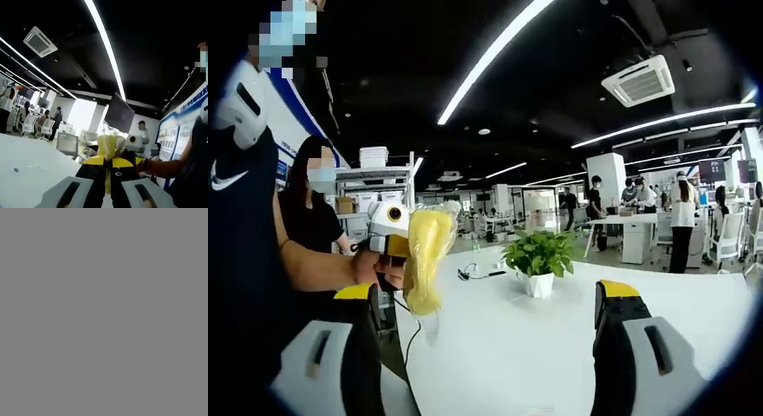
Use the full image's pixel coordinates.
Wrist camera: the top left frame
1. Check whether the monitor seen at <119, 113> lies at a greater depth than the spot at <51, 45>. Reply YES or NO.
NO.
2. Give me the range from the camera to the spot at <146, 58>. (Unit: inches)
Close to 71.1 inches.
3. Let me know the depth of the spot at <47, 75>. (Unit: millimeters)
Maybe 3545 millimeters.
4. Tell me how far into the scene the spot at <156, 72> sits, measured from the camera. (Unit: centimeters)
It's roughly 204.5 centimeters from the lens.
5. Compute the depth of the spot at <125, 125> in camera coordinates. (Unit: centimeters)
The depth is 115.8 centimeters.
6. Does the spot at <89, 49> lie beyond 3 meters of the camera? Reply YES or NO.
NO.
